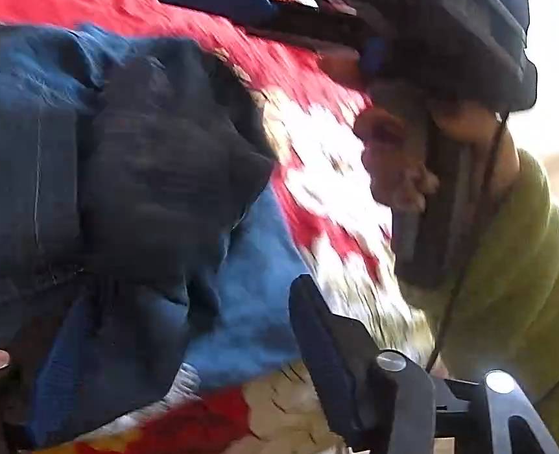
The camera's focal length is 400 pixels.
depth check: the spot at pixel [394, 285] vs the spot at pixel [130, 95], which is farther the spot at pixel [394, 285]
Tell me if the spot at pixel [390, 357] is beyond 20 centimeters from the camera. Write 1 for yes and 0 for no. 0
I need to know which is nearer the camera, the spot at pixel [253, 70] or the spot at pixel [121, 293]. the spot at pixel [121, 293]
how far away is the spot at pixel [253, 70] from the spot at pixel [390, 357]
In cm, please. roughly 34.6 centimeters
